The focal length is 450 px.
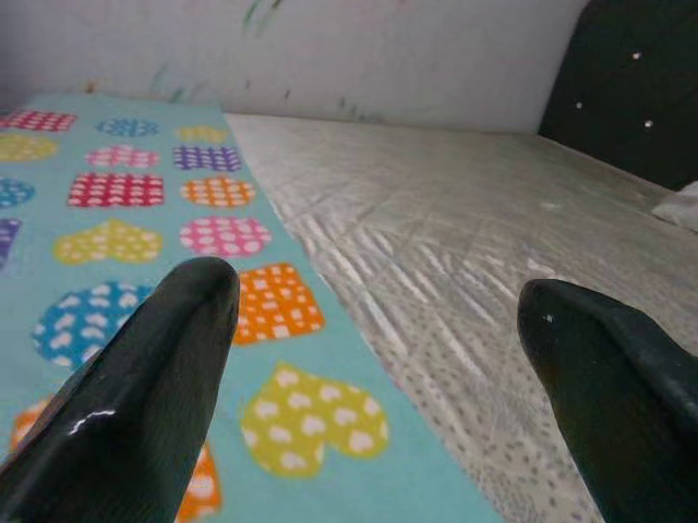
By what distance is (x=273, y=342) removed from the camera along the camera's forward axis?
17.72 inches

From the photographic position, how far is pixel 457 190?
97.8cm

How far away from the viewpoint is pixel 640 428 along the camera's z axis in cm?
6.4

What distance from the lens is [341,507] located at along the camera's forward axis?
31.2 cm

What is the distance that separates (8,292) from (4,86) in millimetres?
880

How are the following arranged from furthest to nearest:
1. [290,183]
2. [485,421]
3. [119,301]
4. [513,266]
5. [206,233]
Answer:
[290,183] > [513,266] > [206,233] > [119,301] > [485,421]

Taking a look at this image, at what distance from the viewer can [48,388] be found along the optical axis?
0.36m

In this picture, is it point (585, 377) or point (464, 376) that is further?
point (464, 376)

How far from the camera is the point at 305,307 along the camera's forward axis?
508 mm

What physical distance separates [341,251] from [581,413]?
22.66 inches

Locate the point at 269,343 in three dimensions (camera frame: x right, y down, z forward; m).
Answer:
(-0.086, 0.085, 0.448)

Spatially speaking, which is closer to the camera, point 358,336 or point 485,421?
point 485,421

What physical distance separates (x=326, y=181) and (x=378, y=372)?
533 millimetres

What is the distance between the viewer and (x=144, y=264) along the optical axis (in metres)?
0.53

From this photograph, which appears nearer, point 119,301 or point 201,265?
point 201,265

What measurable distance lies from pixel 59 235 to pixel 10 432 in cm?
30.6

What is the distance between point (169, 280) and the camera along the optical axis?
0.282 ft

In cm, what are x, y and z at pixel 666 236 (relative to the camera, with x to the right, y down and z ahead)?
(67.4, -4.9, 95.1)

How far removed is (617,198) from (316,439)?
43.65 inches

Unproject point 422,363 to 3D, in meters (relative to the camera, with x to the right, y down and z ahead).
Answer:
(0.072, 0.110, 0.467)

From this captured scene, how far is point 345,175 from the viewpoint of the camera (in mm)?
934

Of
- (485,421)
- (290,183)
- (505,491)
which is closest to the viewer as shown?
(505,491)

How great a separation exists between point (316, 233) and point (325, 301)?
18.3cm
